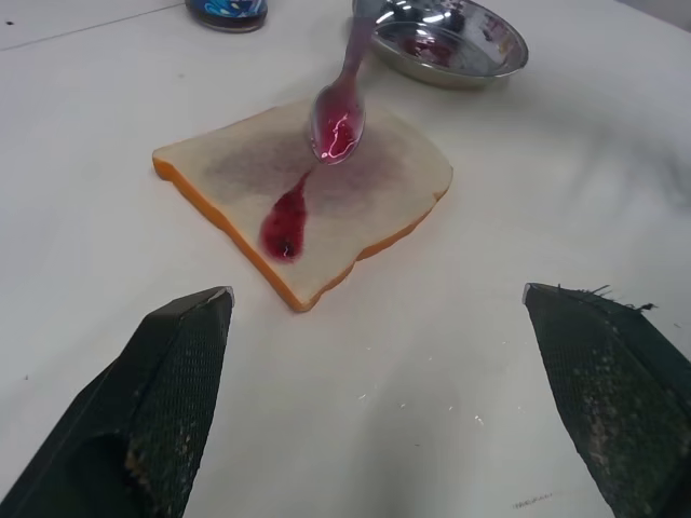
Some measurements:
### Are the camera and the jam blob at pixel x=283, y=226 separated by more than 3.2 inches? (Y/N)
Y

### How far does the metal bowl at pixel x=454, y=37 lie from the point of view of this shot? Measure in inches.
14.2 inches

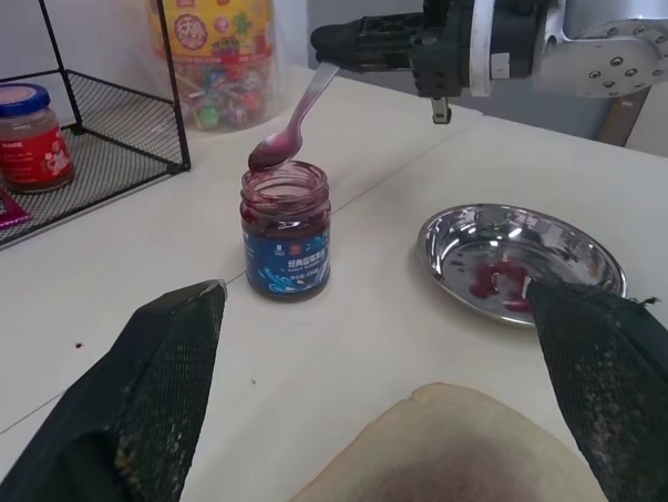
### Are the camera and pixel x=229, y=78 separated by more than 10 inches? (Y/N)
Y

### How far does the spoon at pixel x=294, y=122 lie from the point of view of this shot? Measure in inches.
11.0 inches

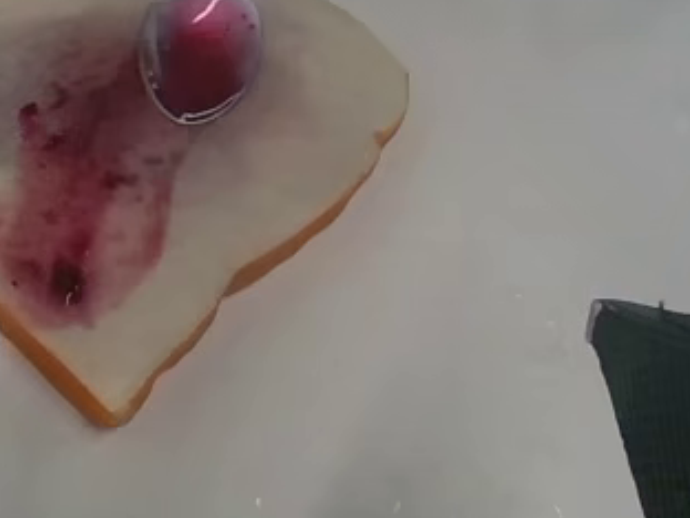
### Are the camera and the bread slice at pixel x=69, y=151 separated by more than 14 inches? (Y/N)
N

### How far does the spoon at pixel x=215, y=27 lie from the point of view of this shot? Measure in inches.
7.9 inches

